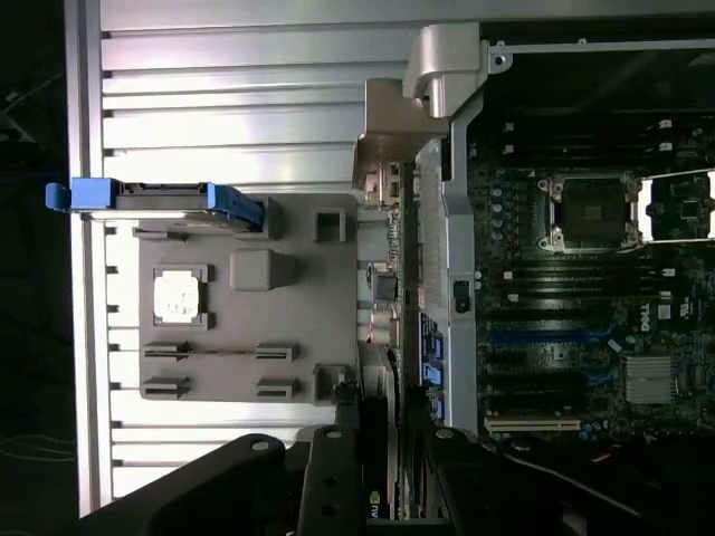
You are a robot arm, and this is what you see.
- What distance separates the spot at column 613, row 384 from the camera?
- Its depth is about 16.4 inches.
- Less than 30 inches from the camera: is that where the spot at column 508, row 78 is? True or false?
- True
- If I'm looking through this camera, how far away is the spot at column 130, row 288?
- About 17.7 inches from the camera.
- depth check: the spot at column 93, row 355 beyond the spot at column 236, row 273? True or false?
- True
